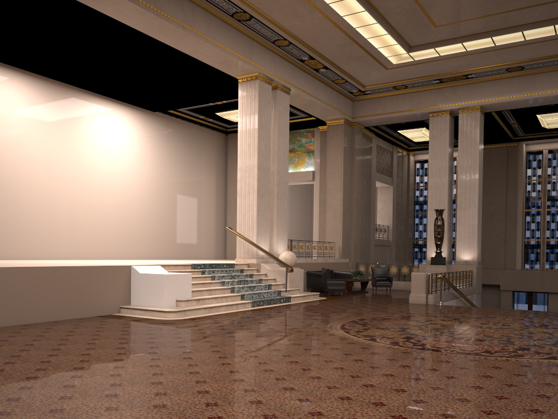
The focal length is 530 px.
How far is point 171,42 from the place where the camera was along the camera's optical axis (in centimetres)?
1340

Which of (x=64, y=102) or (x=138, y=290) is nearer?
(x=138, y=290)

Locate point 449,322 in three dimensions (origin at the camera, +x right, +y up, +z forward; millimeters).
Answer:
(3257, -2141, 9985)

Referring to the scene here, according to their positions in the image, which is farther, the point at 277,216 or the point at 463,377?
the point at 277,216

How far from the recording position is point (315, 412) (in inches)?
159

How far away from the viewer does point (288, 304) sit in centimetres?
1295

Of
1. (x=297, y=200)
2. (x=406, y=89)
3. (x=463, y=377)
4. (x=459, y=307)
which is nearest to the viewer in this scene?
(x=463, y=377)

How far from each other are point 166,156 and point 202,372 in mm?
15740

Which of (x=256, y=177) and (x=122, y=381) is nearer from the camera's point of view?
(x=122, y=381)

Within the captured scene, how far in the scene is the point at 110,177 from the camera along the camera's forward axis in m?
17.9

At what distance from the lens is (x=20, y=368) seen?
214 inches

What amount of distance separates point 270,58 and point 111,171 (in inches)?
257

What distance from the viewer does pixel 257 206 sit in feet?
50.1

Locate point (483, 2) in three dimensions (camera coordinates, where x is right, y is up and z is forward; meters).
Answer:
(4.99, 5.01, 13.56)

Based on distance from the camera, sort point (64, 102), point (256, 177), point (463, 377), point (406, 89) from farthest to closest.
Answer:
point (406, 89), point (64, 102), point (256, 177), point (463, 377)

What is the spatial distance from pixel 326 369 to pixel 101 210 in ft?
44.7

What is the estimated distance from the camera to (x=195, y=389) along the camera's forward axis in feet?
15.4

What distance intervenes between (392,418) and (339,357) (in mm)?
2416

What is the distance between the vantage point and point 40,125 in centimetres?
1585

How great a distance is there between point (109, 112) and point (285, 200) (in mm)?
6692

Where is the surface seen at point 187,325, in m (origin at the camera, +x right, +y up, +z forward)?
(-1.57, -1.98, 8.97)

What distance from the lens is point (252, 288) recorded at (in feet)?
43.3

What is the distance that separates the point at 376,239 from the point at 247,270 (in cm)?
1025
